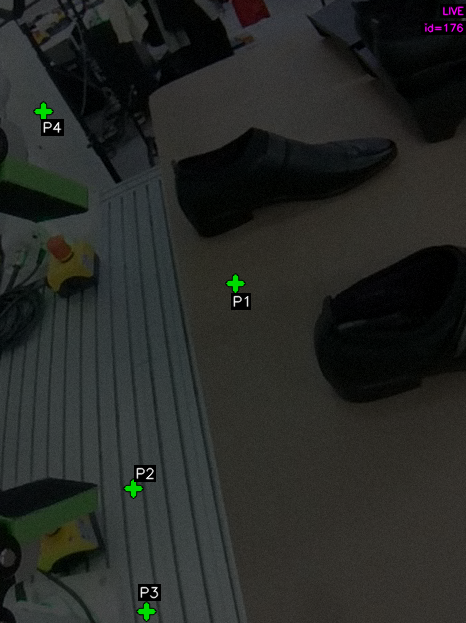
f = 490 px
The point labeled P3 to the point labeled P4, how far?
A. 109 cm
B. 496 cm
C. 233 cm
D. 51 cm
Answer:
A.
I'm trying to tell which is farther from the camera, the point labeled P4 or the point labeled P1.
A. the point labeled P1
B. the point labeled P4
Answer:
B.
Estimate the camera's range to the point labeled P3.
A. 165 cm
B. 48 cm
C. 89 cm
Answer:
B.
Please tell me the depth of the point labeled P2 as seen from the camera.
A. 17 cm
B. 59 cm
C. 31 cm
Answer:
B.
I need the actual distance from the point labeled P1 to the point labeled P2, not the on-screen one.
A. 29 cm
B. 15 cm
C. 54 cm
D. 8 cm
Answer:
A.
